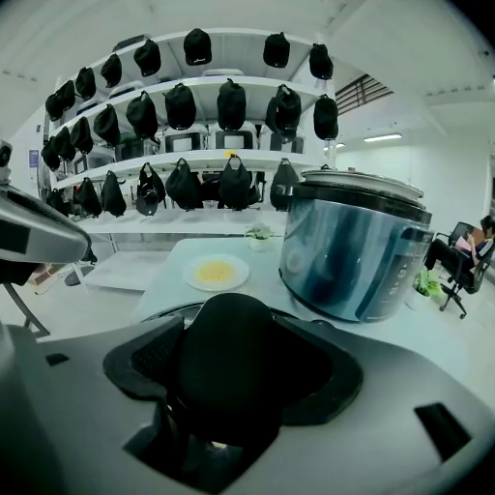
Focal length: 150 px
1. Please work out how wide the small potted plant at 260,234 is. Measure in inches.
3.1 in
2. What distance separates the small potted plant at 260,234 from the camera? Measure in inches.
16.9 in
3. How far into the scene is the plate at 213,272, counting from the camera? Measure in inches.
13.2 in
